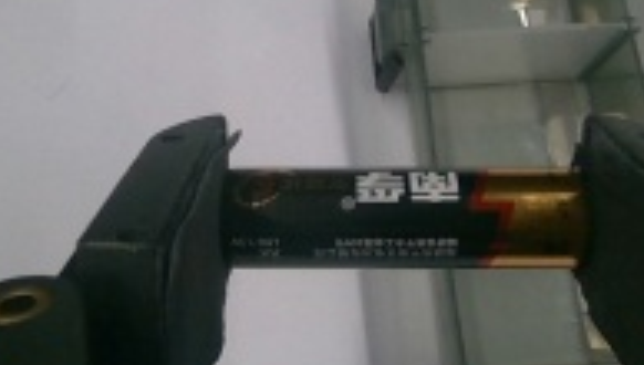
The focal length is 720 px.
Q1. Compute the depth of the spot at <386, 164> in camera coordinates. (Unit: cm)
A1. roughly 24.2 cm

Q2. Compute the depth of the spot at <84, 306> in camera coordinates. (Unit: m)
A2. roughly 0.070 m

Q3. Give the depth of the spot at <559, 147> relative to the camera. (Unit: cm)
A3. roughly 24.4 cm

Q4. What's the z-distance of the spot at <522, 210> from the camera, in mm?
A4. roughly 92 mm

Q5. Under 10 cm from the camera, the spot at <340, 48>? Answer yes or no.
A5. no

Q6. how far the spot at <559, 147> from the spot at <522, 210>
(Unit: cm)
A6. roughly 16.2 cm

